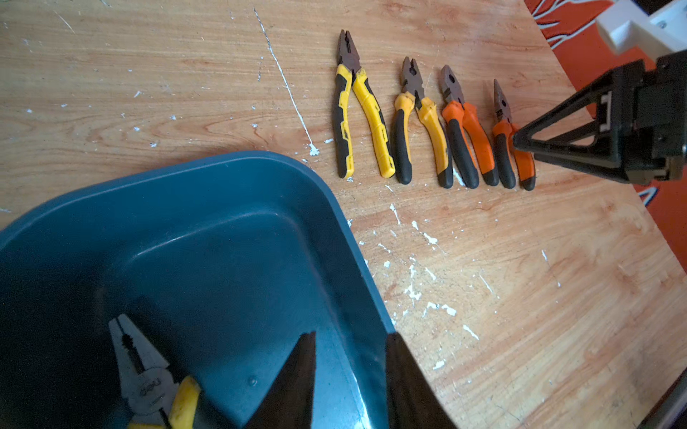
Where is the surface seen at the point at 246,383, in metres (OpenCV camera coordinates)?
(-0.066, 0.109, 0.159)

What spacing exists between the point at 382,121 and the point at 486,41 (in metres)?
0.314

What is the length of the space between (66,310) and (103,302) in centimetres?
1.5

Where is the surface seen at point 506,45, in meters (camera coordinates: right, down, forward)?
(0.290, -0.276, 0.433)

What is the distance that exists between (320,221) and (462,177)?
19.6 centimetres

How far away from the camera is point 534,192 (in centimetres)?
32.5

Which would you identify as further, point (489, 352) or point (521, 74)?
point (521, 74)

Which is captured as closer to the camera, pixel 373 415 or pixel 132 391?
pixel 132 391

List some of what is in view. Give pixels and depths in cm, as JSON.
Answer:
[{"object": "tray", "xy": [222, 242], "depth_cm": 18.2}]

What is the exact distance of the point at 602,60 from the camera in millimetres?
472

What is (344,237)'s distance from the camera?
0.484 ft

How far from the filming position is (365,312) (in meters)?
0.152

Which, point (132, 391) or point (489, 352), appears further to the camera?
point (489, 352)

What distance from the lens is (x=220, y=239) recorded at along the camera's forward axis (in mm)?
182

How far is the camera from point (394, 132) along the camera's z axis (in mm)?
263

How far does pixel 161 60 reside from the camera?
0.706 ft

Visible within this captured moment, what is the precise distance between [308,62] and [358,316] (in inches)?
9.88

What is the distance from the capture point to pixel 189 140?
0.660 ft
